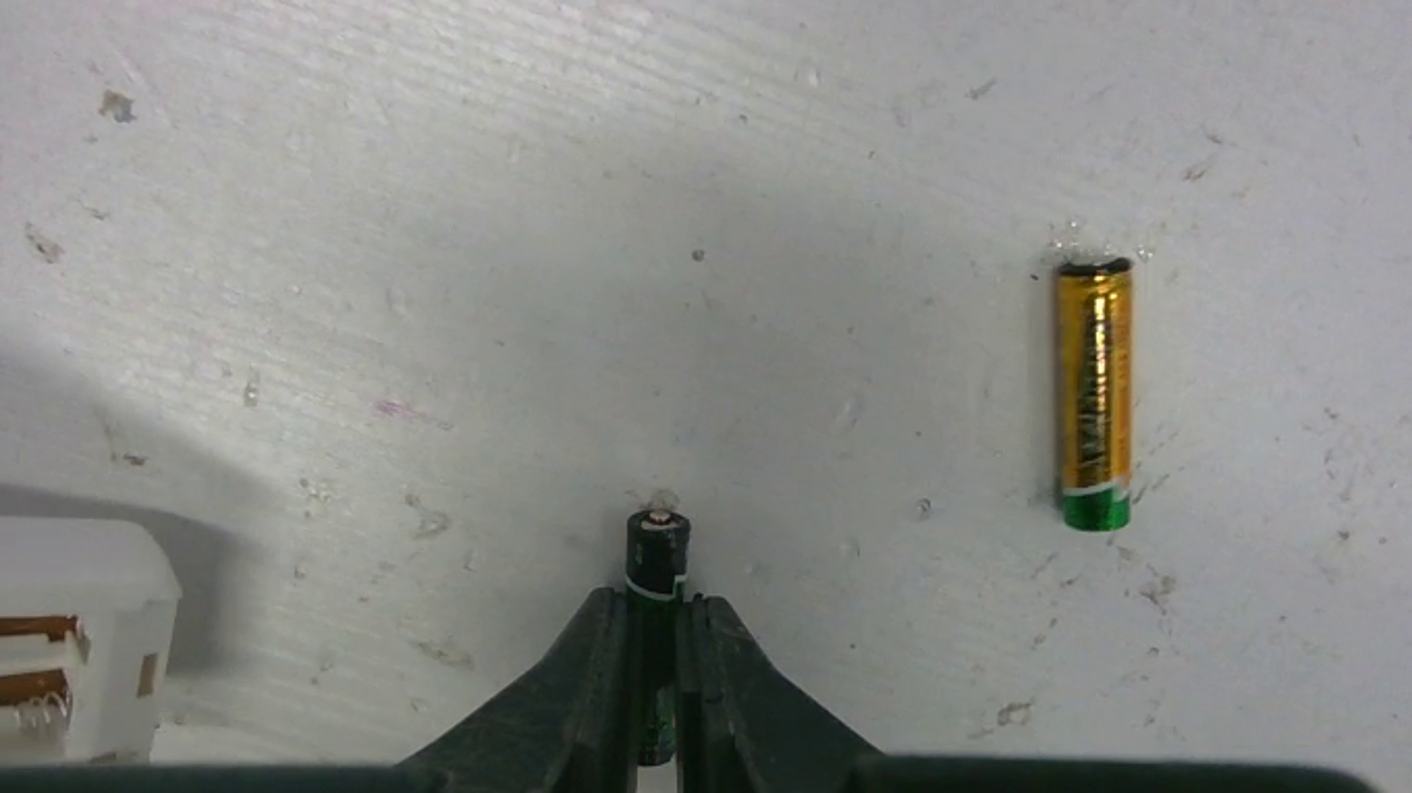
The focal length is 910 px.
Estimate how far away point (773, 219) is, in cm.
13.3
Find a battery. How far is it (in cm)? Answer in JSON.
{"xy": [1093, 285], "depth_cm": 13.5}
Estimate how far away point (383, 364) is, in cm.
13.5
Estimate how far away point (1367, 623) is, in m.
0.166
